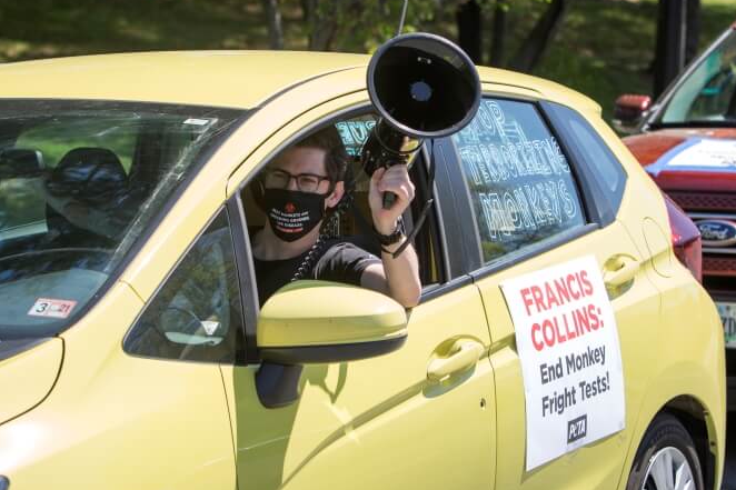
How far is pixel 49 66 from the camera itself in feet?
12.5

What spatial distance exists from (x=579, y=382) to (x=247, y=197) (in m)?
1.04

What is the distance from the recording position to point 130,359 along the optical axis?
2.72 m

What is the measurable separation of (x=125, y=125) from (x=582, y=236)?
151 centimetres

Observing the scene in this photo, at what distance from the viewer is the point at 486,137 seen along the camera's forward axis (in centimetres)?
400

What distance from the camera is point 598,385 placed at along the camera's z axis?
398 centimetres

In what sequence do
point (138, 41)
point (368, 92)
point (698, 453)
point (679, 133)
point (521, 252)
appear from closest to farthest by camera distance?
1. point (368, 92)
2. point (521, 252)
3. point (698, 453)
4. point (679, 133)
5. point (138, 41)

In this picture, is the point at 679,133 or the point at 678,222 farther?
the point at 679,133

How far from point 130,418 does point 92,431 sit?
0.09 m

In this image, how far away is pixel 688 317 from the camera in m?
4.54

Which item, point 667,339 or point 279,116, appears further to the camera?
point 667,339

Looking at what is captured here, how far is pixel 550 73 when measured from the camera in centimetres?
2258

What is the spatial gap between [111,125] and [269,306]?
75cm

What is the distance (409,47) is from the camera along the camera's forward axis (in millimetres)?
3419

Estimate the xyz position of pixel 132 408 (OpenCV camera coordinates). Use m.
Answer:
(-0.43, 0.30, 2.65)

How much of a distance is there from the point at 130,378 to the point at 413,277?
88cm

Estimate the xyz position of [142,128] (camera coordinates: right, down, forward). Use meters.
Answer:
(-0.52, -0.27, 3.28)

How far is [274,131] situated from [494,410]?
0.91 meters

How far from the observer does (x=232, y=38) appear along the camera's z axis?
22.3 meters

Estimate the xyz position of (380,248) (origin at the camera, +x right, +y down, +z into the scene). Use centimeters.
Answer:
(3, 1, 353)

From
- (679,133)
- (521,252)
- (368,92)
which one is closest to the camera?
(368,92)

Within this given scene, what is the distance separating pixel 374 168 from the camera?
11.2 feet

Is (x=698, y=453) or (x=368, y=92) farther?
(x=698, y=453)
